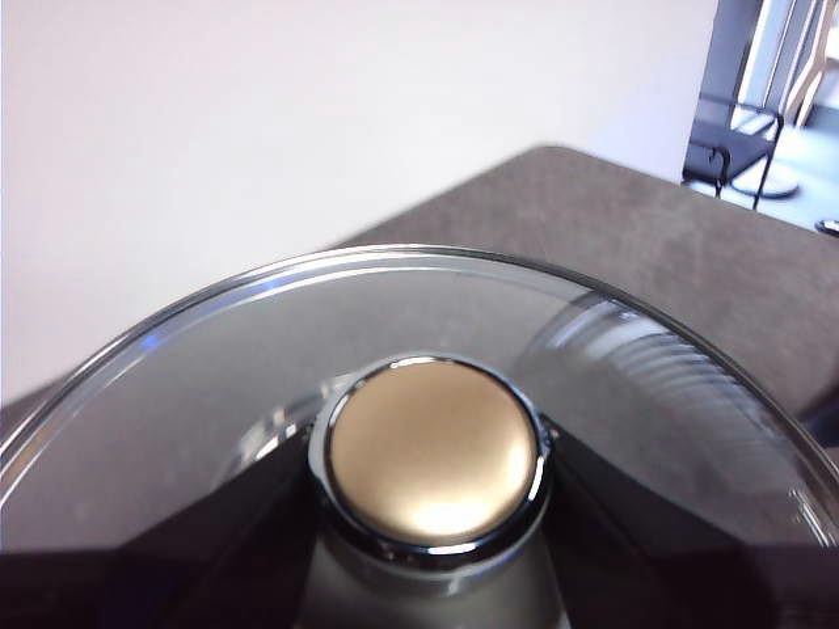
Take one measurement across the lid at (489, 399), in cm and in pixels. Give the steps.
Physical size ≈ 19.9 cm
Edge pixels: (51, 399), (767, 399)
Size in the image = 767 - 51 = 716 px
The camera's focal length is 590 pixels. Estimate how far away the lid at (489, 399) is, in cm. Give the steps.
Depth = focal length · physical size / size in the image = 590 · 19.9 / 716 = 16.4 cm
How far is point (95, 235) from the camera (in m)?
0.69
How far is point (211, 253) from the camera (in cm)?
80.0
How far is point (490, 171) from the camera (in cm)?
109.2
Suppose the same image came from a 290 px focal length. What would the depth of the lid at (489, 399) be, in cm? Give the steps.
Depth = focal length · physical size / size in the image = 290 · 19.9 / 716 = 8.1 cm
